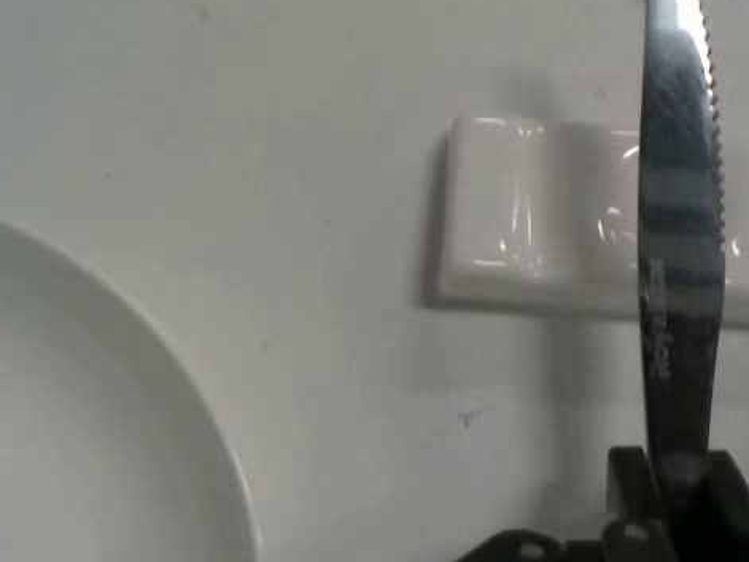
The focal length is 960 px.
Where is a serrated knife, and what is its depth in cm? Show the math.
Pixel: (681, 269)
Edges: (638, 241), (724, 241)
Span in pixels = 724 − 638 = 86 px
Real span ≈ 1.5 cm
Distance from the camera = focal length × real span / span in pixels = 960 × 1.5 / 86 = 16.7 cm
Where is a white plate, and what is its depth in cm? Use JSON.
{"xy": [107, 508], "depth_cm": 21.0}
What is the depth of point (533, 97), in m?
0.242
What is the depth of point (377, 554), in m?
0.221
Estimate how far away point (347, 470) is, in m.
0.223
